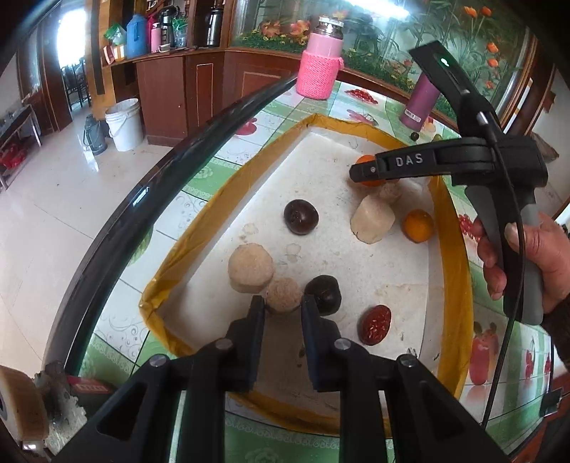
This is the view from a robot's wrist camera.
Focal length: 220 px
- Seen from the camera, which is farther off, the larger tan fruit seen at column 251, row 268 or the surface at column 448, row 200?
A) the larger tan fruit seen at column 251, row 268 B) the surface at column 448, row 200
- B
- Compute the norm of the vector from the surface at column 351, row 379 to the small tan fruit seen at column 283, row 295.
A) 0.071 meters B) 0.035 meters
- A
- Does the yellow-rimmed tray seen at column 171, row 259 appear closer to the camera than the dark fruit seen at column 324, row 292 in this picture?
A) Yes B) No
- A
- Need to know if the small tan fruit seen at column 283, row 295 is further from the camera than the surface at column 326, row 233.
A) Yes B) No
- B
- What's the range from the camera to the surface at column 466, row 285?
A) 0.348 meters B) 0.119 meters C) 0.203 meters
- B
- I'd like the distance from the camera to the surface at column 224, row 78.
A) 1.500 meters B) 1.030 meters C) 0.485 meters D) 0.707 meters
- B
